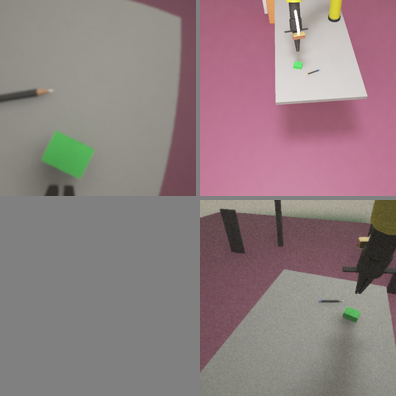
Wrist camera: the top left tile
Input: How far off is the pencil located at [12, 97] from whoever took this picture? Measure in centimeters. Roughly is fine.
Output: Approximately 23 cm
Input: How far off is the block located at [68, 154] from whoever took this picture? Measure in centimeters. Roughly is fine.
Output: Approximately 21 cm
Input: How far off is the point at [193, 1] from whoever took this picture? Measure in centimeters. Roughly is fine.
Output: Approximately 125 cm
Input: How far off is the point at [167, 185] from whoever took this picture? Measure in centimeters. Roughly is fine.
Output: Approximately 101 cm
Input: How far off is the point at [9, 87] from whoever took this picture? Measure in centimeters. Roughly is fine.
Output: Approximately 24 cm
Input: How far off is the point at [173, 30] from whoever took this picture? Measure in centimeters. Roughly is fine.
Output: Approximately 29 cm
